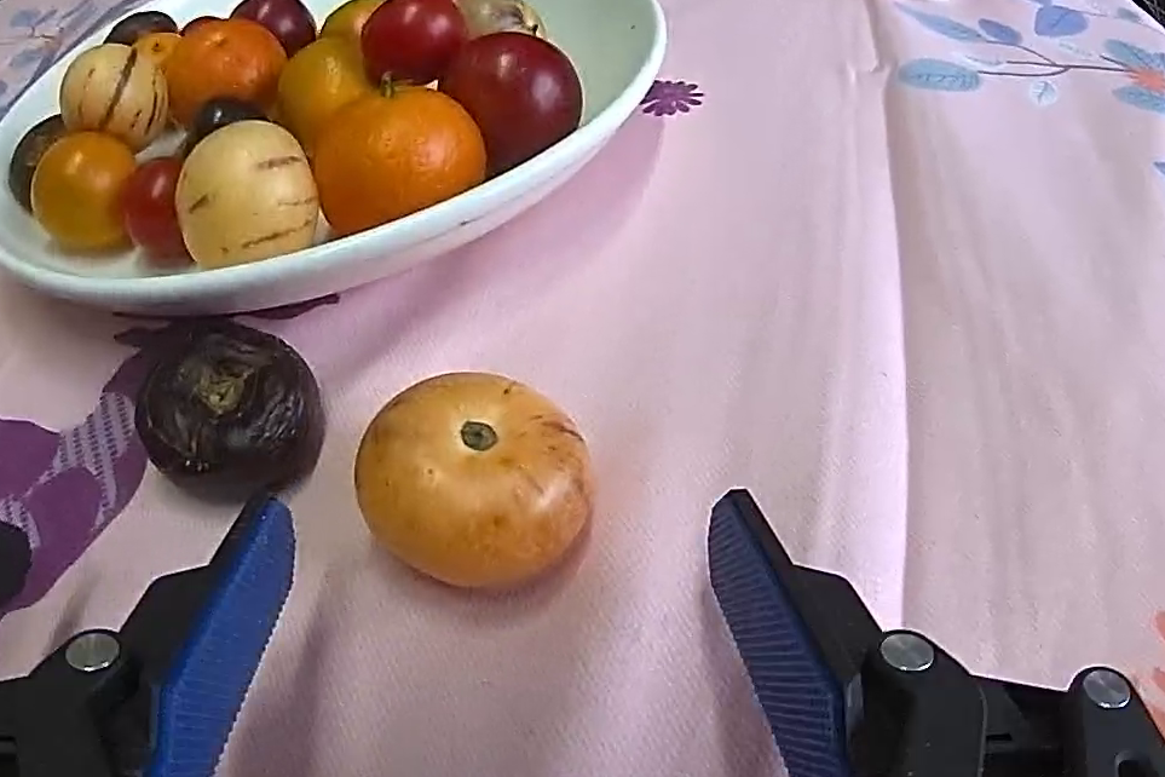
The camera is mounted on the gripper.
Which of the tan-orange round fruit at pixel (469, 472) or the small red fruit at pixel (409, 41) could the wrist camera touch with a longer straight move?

The small red fruit

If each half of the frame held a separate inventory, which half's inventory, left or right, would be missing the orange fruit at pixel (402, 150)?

Right

